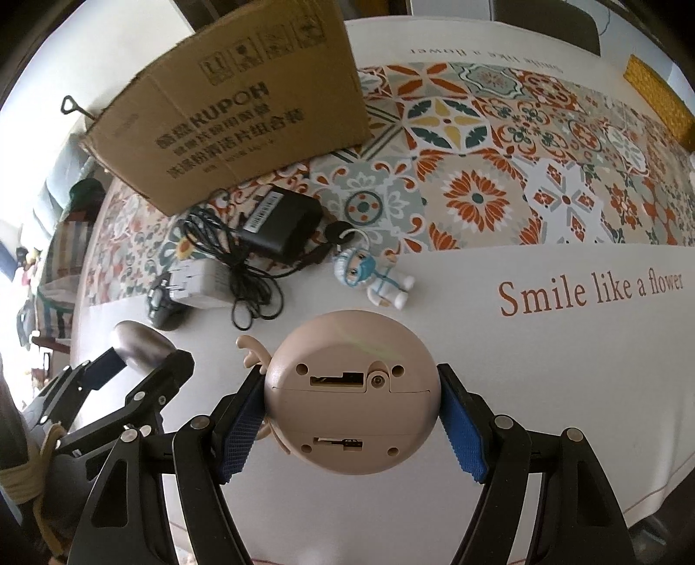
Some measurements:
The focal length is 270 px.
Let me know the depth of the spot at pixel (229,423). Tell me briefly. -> Approximately 72 mm.
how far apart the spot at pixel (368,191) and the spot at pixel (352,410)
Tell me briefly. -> ~171 mm
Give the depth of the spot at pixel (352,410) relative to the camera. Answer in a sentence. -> I'd say 88 mm.
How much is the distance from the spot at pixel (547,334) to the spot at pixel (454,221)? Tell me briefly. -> roughly 107 mm
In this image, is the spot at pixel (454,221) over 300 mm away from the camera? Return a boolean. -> false
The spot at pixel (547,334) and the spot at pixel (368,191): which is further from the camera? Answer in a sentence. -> My answer is the spot at pixel (368,191).
